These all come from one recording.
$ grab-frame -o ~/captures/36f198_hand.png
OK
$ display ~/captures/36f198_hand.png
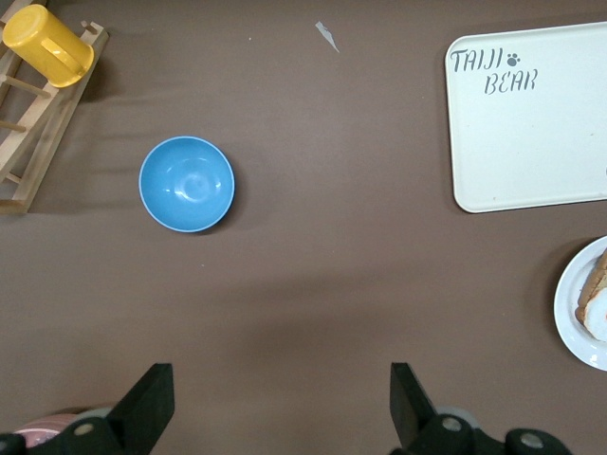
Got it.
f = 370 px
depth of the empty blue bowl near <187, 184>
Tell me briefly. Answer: Roughly 55.6 centimetres.
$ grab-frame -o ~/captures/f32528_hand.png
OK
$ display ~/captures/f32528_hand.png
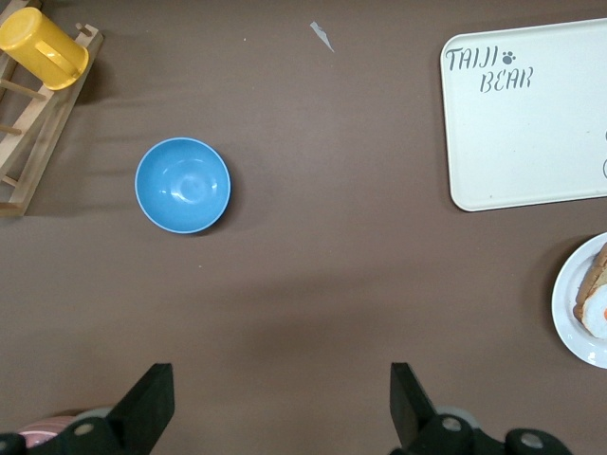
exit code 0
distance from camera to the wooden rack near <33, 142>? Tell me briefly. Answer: Roughly 55.4 centimetres from the viewpoint.
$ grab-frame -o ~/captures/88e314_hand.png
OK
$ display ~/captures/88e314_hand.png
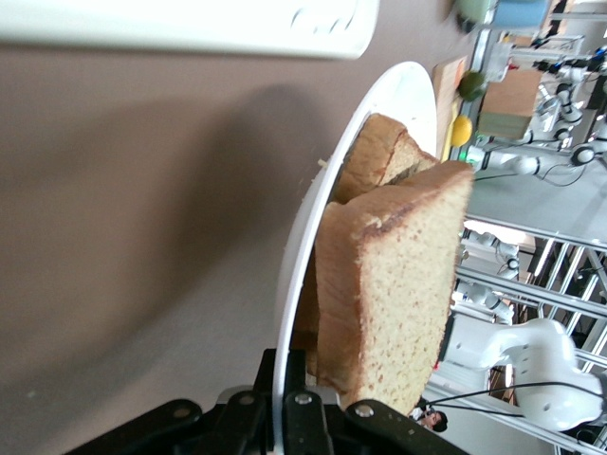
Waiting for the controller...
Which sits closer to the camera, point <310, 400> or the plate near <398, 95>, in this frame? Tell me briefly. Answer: Point <310, 400> is the nearer one.
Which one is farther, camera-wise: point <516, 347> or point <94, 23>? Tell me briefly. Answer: Point <516, 347> is the more distant one.
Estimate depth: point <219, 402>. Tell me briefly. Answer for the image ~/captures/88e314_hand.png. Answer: Around 12.4 centimetres.
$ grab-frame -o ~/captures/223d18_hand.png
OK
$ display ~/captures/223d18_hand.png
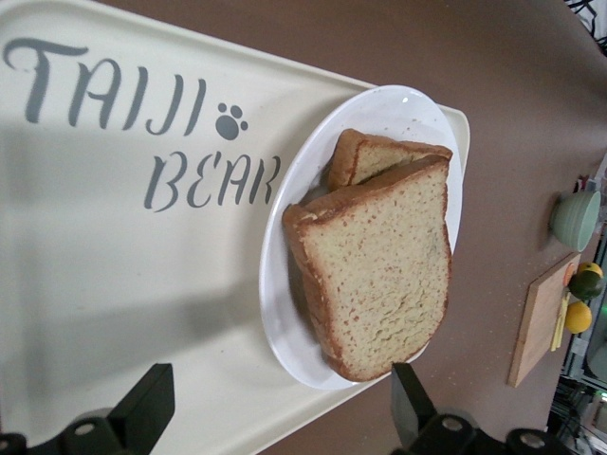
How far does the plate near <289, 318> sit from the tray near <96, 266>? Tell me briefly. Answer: roughly 11.7 centimetres
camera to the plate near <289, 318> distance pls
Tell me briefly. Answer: 23.7 centimetres from the camera.
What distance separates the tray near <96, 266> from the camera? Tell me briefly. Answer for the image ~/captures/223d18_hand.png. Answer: Maybe 17.1 centimetres.
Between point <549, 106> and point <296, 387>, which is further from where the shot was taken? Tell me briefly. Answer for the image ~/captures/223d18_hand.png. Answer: My answer is point <549, 106>.
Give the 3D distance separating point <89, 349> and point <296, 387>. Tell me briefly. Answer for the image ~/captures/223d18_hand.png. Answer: That's roughly 16.5 centimetres.
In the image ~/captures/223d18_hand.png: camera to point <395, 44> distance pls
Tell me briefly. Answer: That's 28.0 centimetres.
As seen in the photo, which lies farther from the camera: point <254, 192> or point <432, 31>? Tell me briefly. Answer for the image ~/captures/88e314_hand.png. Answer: My answer is point <432, 31>.
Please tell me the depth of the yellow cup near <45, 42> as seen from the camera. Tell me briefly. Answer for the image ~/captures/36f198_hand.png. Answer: Maybe 44.2 centimetres.
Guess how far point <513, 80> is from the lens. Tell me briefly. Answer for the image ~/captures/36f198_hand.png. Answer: About 55.7 centimetres.
